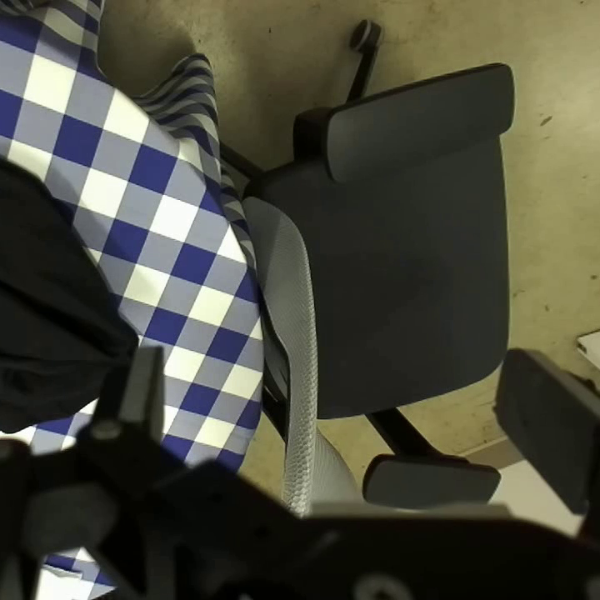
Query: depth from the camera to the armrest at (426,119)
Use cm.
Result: The estimated depth of the armrest at (426,119) from the camera is 82.3 cm.
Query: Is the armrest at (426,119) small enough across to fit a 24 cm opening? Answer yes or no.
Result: Yes
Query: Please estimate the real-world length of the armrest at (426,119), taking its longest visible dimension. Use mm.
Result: The estimate for the length of the armrest at (426,119) is 275 mm.
